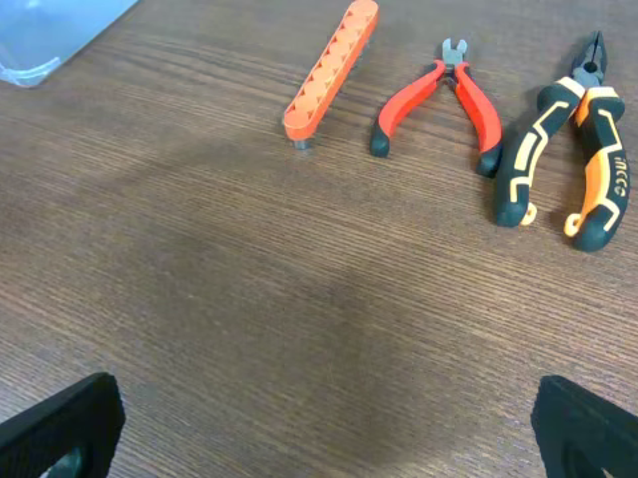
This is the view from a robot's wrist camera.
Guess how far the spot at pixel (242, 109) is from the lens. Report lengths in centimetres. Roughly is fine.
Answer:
27
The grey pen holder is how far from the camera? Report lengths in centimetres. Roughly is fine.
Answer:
grey pen holder not visible
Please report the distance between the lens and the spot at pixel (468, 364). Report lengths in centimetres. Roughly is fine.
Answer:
18
